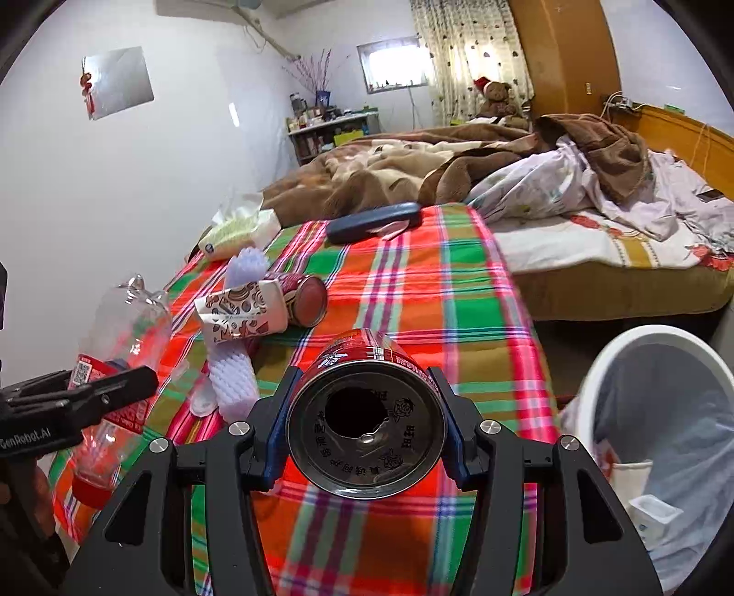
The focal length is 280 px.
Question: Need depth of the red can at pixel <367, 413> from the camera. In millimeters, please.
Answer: Around 94 mm.

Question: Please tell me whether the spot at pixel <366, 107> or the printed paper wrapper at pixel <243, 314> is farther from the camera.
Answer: The spot at pixel <366, 107>.

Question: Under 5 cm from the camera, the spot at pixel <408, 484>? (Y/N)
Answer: N.

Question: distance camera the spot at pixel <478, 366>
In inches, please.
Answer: Around 7.7 in.

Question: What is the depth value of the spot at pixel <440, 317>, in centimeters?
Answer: Around 24.6 cm.

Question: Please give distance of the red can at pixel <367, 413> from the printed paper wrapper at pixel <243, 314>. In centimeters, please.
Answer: Around 16.8 cm.

